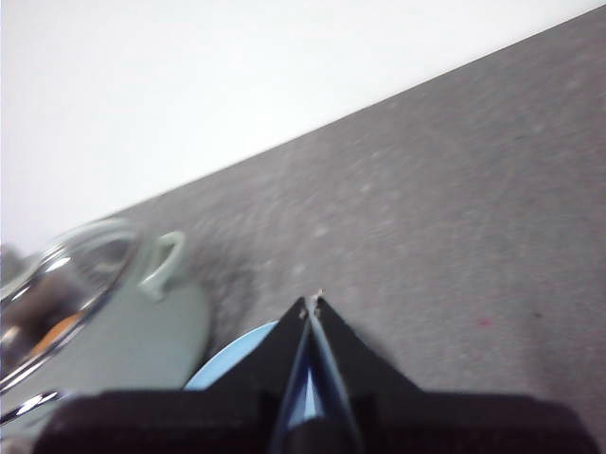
<question>How far is point <23, 142> beyond the steamer located at <115, 330> as seen from the camera?</question>
<answer>54.5 cm</answer>
<question>Seen from the camera, which is farther off, point <333, 157> or point <296, 368>?</question>
<answer>point <333, 157></answer>
<question>Say the depth of point <432, 71>.</question>
<answer>72.1 cm</answer>
<question>Tell me the distance from the viewpoint to point <513, 340>.</question>
<answer>30.3 cm</answer>
<question>Tell me how far it is between point <422, 338> and the steamer located at <115, 330>.</question>
<answer>24.5 cm</answer>
<question>What distance is point <422, 338> from the camera at?</question>
<answer>34.0 cm</answer>
<question>how far apart point <432, 71> and point <23, 142></question>
<answer>82.1 cm</answer>
